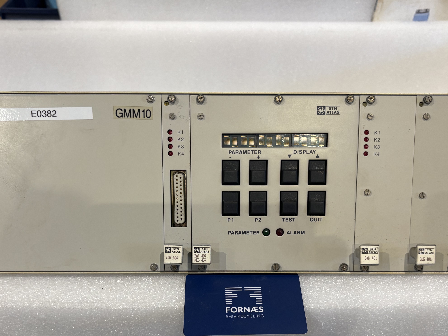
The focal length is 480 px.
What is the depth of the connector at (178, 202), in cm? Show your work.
Opposite edges: (178, 170), (179, 226)
Actual size ~ 4.2 cm
Size in the image = sqrt((179 - 178)**2 + (226 - 170)**2) = 56 px
Depth = focal length * actual size / size in the image = 480 * 4.2 / 56 = 36.0 cm
